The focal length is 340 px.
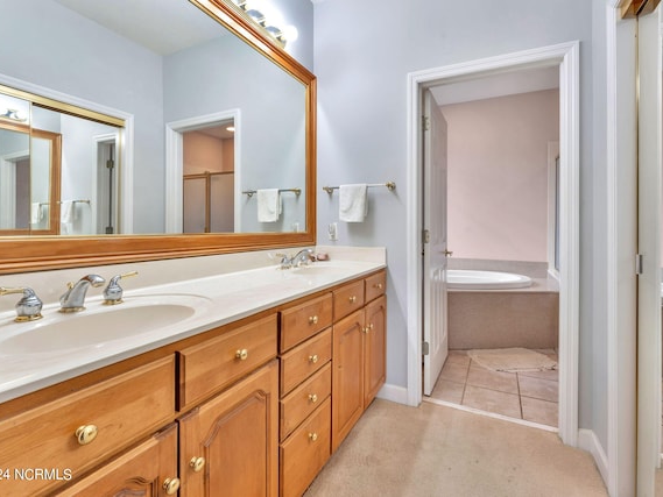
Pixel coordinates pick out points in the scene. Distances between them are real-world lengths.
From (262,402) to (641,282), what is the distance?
143 centimetres

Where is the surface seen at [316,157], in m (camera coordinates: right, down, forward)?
(-0.10, -0.60, 2.23)

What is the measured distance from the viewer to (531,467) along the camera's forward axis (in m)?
1.49

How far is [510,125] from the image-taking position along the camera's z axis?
11.8 feet

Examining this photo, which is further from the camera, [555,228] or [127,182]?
[555,228]

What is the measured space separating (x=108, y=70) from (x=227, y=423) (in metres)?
1.21

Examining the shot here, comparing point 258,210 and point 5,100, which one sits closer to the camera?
point 5,100

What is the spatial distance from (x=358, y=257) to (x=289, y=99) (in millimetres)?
1064

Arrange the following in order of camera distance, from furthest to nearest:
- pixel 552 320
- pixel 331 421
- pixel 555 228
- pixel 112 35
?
pixel 555 228 > pixel 552 320 > pixel 331 421 > pixel 112 35

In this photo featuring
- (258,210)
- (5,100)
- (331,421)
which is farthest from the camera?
(258,210)

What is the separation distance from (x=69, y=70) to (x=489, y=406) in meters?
2.48

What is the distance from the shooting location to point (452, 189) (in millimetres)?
3883

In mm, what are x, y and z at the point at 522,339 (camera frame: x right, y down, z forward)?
(1652, 784, 2854)

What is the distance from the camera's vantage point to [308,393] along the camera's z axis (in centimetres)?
125

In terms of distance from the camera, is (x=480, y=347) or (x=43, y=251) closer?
(x=43, y=251)

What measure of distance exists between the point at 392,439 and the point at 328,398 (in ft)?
1.78

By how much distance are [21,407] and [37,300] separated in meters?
0.49

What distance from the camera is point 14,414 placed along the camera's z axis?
504mm

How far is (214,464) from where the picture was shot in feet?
2.77

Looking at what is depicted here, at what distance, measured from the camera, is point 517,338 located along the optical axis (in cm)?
286

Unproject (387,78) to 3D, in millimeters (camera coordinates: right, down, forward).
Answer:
(338, -1020, 2005)

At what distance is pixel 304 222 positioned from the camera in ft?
7.19

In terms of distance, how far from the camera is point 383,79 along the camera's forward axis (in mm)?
2013
